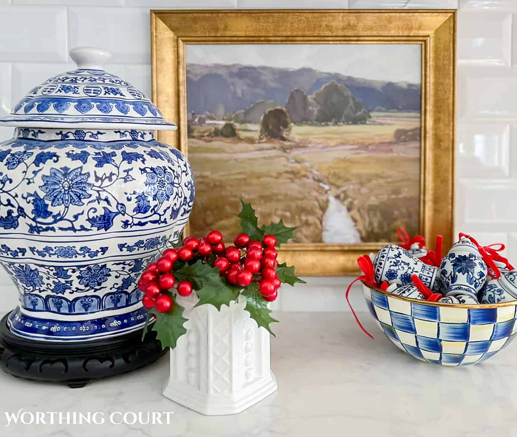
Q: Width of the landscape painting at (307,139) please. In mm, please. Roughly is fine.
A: 313
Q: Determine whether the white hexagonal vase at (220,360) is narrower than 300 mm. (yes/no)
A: Yes.
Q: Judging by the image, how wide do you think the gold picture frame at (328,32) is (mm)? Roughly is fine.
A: 439
